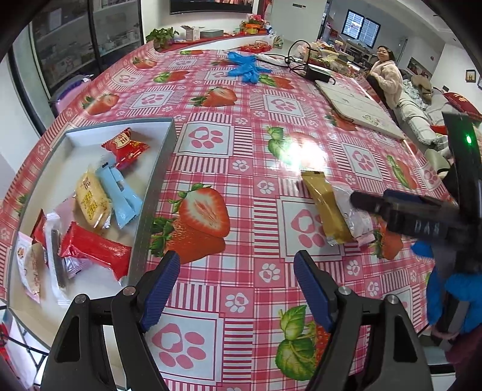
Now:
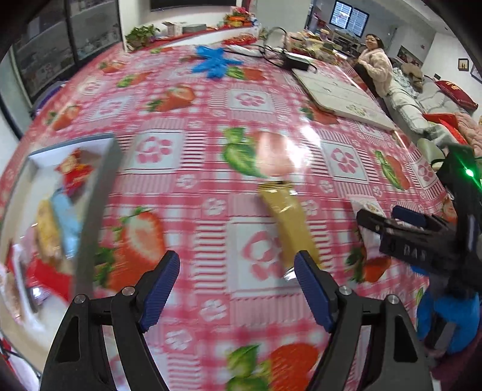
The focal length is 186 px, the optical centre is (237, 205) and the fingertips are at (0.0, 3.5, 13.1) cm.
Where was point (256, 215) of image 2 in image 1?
[299, 196]
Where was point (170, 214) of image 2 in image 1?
[229, 191]
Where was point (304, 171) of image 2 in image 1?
[332, 166]
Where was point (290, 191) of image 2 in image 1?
[324, 179]
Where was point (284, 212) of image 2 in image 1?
[322, 194]
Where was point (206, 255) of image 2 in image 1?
[262, 225]
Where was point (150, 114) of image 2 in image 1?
[196, 107]
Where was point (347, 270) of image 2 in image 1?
[370, 247]
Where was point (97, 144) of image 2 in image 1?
[152, 126]
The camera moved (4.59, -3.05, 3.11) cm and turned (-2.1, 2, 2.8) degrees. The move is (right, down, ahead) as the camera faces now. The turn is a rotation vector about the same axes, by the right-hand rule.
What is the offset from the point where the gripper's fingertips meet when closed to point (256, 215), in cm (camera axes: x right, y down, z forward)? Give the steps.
Same point in image 1: (299, 196)
Lens distortion: too large to triangulate
Depth ≈ 17.5 cm
Right of the camera = (x - centre x) * depth / focal length = (256 - 237) * 17.5 / 186 = 1.8 cm
Down from the camera = (y - centre y) * depth / focal length = (215 - 205) * 17.5 / 186 = 0.9 cm
From the fingertips = (right, down, depth) - fingertips = (1.8, 0.9, 17.5) - (0.0, 3.5, 13.1) = (1.8, -2.6, 4.4) cm
Between the fingers? no
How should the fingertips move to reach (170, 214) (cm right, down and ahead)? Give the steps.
Same point in image 1: (229, 191)
Lens distortion: small
With the camera's turn undone = (229, 191) rotated by (2.1, -2, -2.8) degrees = (222, 185)
Disparity in x = 222 - 170 = 52 px
Pixels from centre = 222 - 237 = -15 px
Depth = (focal length * move right - pixels from centre * move ahead) / disparity = (186 * 4.59 - (-15) * 3.11) / 52 = (853.74 - (-46.65)) / 52 = 900.39 / 52 = 17.3 cm
Right of the camera ≈ -6.5 cm
Down from the camera ≈ 1.0 cm
From the fingertips = (right, down, depth) - fingertips = (-6.5, 1.0, 17.3) - (0.0, 3.5, 13.1) = (-6.5, -2.5, 4.2) cm
Between the fingers? no
